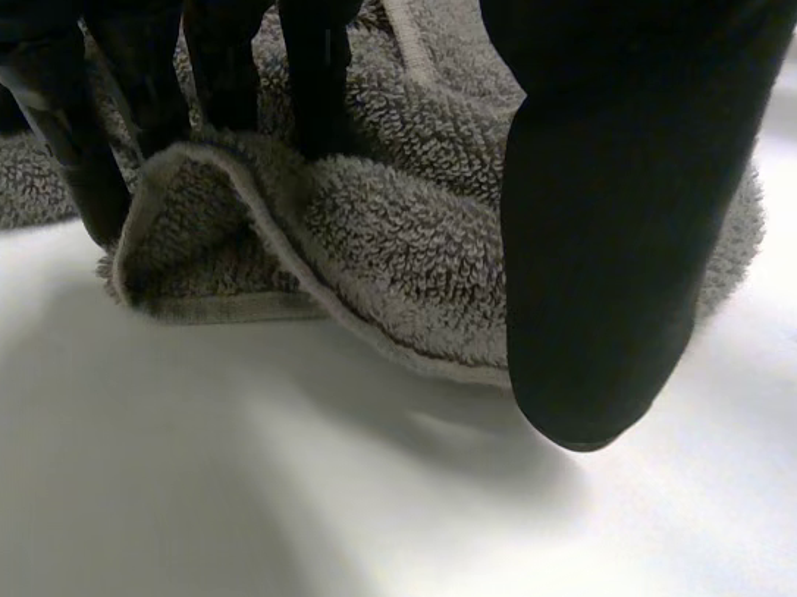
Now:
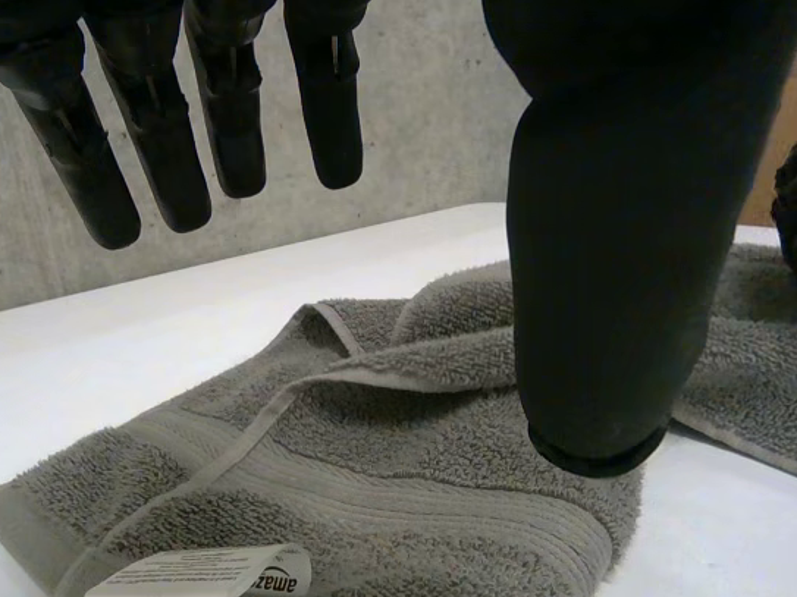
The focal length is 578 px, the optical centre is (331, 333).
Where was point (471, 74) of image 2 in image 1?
out of view
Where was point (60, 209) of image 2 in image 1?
out of view
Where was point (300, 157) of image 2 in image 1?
out of view
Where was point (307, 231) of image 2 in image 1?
out of view
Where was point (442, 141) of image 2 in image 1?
out of view
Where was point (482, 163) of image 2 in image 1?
out of view
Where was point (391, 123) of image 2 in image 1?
out of view
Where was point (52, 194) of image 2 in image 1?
out of view
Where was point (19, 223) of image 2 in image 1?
out of view
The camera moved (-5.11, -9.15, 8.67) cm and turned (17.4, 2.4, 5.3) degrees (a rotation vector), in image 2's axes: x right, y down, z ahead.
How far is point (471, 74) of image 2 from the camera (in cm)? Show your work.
Same point in image 1: out of view, so can't triangulate
Depth ≈ 86.2 cm
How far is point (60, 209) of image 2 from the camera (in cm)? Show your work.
Same point in image 1: out of view, so can't triangulate
Depth ≈ 58.4 cm
